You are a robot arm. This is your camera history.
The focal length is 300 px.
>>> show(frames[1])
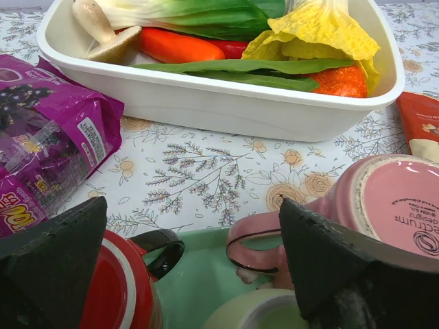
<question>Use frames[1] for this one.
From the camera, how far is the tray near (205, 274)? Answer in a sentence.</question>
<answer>The camera sees the tray near (205, 274) at a depth of 0.228 m.</answer>
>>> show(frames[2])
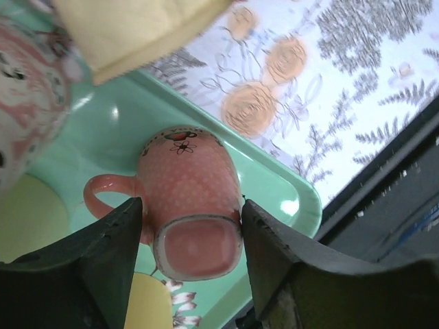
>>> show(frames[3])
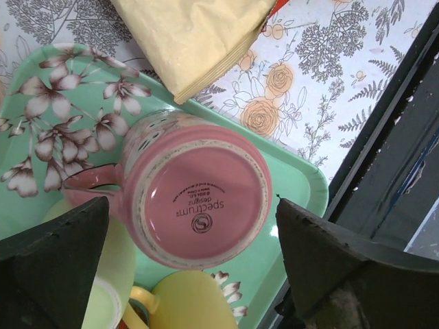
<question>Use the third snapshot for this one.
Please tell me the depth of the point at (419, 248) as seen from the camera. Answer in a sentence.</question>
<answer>The range from the camera to the point at (419, 248) is 0.404 m.</answer>
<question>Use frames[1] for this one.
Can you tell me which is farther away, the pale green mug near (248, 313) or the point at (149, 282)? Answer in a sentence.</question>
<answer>Between the pale green mug near (248, 313) and the point at (149, 282), the greater distance from the camera belongs to the point at (149, 282).</answer>
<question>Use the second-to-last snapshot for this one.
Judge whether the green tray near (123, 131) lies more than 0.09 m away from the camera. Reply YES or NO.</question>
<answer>YES</answer>
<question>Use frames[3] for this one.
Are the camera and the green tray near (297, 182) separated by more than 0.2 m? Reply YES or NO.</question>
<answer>YES</answer>
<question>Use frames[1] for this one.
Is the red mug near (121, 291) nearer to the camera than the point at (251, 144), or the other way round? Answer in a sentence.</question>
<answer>The point at (251, 144) and the red mug near (121, 291) differ in depth, and the closer of them is the red mug near (121, 291).</answer>
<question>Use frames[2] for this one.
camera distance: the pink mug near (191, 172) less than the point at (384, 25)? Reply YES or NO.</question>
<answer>YES</answer>
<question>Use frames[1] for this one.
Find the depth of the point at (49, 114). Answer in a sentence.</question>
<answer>Looking through the camera, the point at (49, 114) is about 0.214 m away.</answer>
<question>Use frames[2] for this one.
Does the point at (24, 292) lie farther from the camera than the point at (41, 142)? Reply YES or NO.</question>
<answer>NO</answer>
